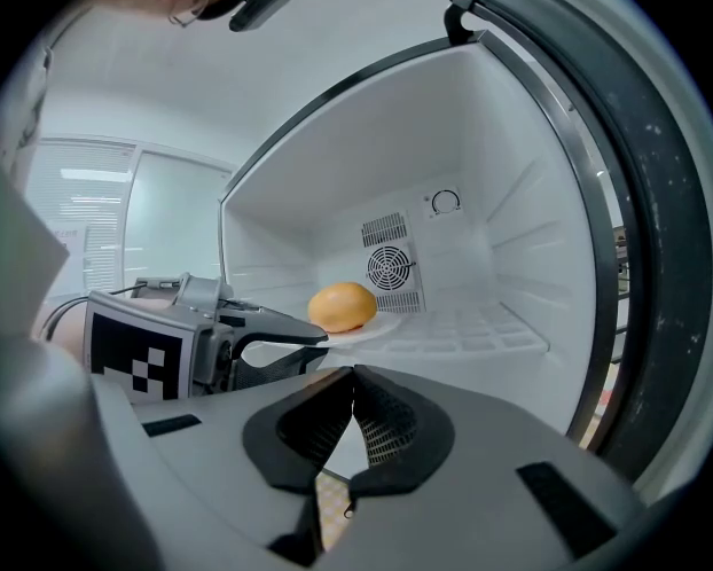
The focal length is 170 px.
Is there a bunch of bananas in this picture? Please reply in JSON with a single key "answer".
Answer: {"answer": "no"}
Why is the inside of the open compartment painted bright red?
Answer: It isn't red; the inside is white.
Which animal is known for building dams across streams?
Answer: Beavers are known for building dams across streams.
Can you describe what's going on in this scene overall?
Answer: A wrist-mounted or hand-held camera looks past dark gripper jaws into an open, white-lined compartment that looks like a fridge. A rounded yellow-orange item rests inside near a round vent on the back wall, and another gripper with a black-and-white marker reaches in from the left. Behind it on the left are a pale wall and windows, one with blinds.
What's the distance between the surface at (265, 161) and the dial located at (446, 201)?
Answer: The actual distance between the surface at (265, 161) and the dial located at (446, 201) is close to 275 millimeters.
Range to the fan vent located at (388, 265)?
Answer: The fan vent located at (388, 265) appears at a camera distance of 317 millimeters.
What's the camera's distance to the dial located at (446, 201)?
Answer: Along the camera's viewing axis, the dial located at (446, 201) is 253 millimeters out.
